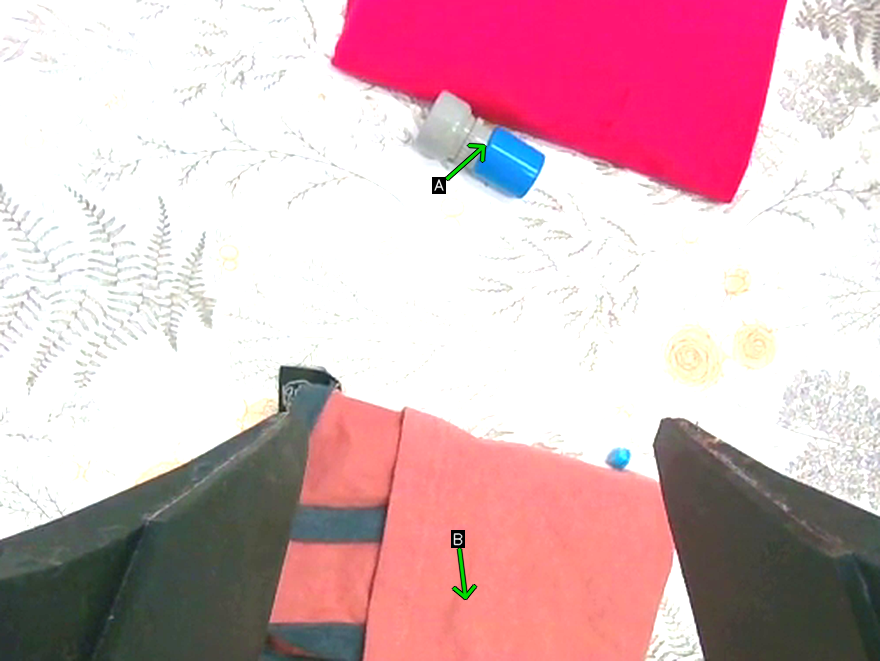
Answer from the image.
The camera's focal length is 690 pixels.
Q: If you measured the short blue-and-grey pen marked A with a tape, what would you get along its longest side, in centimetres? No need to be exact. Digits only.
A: 6
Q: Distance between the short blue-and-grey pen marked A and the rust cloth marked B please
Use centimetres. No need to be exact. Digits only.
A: 22
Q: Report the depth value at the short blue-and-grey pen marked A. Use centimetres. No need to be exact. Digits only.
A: 35
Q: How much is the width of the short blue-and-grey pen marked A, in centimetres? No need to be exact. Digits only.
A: 3
